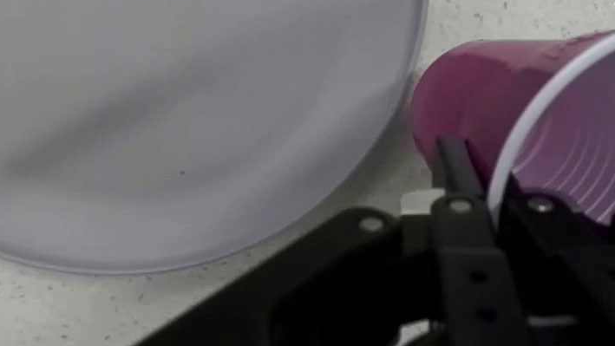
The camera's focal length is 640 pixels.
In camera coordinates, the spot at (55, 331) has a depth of 32.6 cm.
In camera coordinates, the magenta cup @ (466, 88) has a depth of 18.7 cm.
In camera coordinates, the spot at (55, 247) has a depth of 30.1 cm.
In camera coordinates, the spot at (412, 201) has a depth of 14.5 cm.
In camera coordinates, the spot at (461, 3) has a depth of 27.8 cm.
